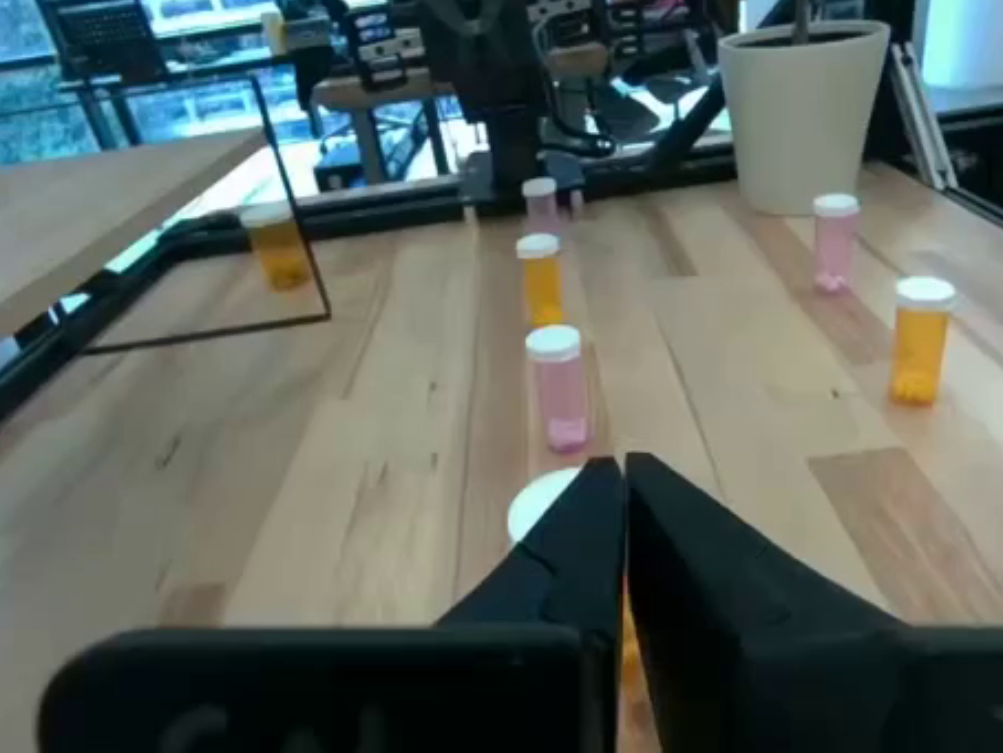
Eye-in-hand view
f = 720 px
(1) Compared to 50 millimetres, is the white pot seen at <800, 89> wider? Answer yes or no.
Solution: Yes.
